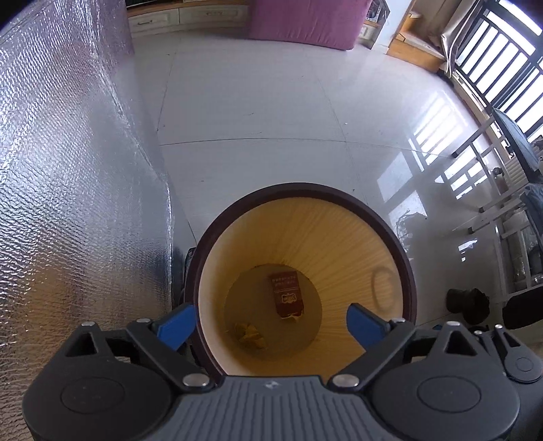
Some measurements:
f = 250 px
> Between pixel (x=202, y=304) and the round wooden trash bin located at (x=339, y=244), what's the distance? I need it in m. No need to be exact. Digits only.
0.20
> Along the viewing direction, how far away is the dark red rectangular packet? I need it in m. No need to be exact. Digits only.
0.47
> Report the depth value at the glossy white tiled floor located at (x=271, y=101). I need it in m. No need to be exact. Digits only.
1.01
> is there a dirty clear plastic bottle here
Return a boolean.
False
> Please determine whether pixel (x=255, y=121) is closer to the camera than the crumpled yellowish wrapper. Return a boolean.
False
